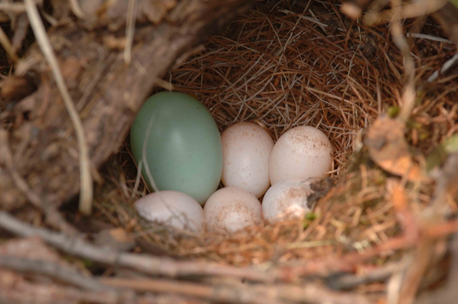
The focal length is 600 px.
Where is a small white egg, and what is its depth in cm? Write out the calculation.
Position in the image: (247, 157)
Edge pixels: (243, 122), (251, 192)
Apparent size = sqrt((251 - 243)^2 + (192 - 122)^2) = 70 px
Physical size ≈ 1.6 cm
Distance from the camera = focal length * physical size / apparent size = 600 * 1.6 / 70 = 13.7 cm
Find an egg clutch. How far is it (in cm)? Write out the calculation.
Position in the image: (226, 160)
Edge pixels: (133, 155), (328, 171)
Apparent size = sqrt((328 - 133)^2 + (171 - 155)^2) = 196 px
Physical size ≈ 4.2 cm
Distance from the camera = focal length * physical size / apparent size = 600 * 4.2 / 196 = 12.9 cm
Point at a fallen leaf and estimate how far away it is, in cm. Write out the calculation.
Position in the image: (391, 148)
Edge pixels: (374, 122), (412, 180)
Apparent size = sqrt((412 - 374)^2 + (180 - 122)^2) = 69 px
Physical size ≈ 1.2 cm
Distance from the camera = focal length * physical size / apparent size = 600 * 1.2 / 69 = 10.4 cm
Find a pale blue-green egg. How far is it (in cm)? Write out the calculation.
Position in the image: (179, 144)
Edge pixels: (152, 95), (206, 198)
Apparent size = sqrt((206 - 152)^2 + (198 - 95)^2) = 116 px
Physical size ≈ 2.5 cm
Distance from the camera = focal length * physical size / apparent size = 600 * 2.5 / 116 = 12.9 cm
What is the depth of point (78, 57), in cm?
10.0
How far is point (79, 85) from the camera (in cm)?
10.0
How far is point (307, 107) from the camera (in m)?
0.138
